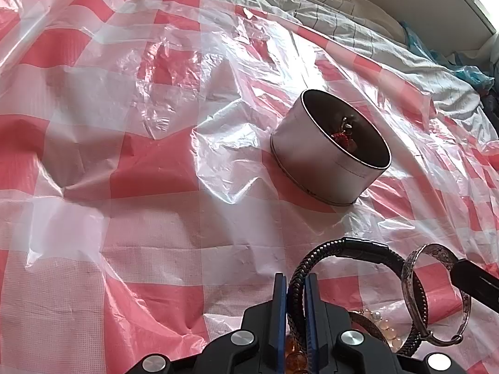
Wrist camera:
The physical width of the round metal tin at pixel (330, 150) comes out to 88mm.
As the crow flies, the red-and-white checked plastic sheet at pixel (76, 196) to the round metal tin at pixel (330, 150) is 173mm.
